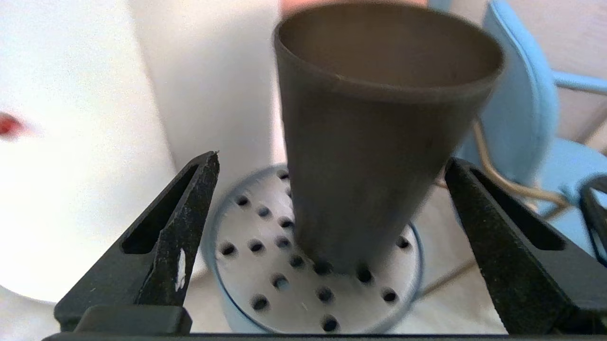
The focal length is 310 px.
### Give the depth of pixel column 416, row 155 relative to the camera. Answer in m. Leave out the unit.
0.102

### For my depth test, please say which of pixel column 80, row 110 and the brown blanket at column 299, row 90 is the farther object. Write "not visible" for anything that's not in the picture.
not visible

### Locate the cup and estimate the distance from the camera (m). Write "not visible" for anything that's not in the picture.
column 374, row 142, 0.098 meters

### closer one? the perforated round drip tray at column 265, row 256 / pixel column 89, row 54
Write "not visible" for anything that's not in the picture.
pixel column 89, row 54

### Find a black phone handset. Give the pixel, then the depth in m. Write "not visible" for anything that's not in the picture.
not visible

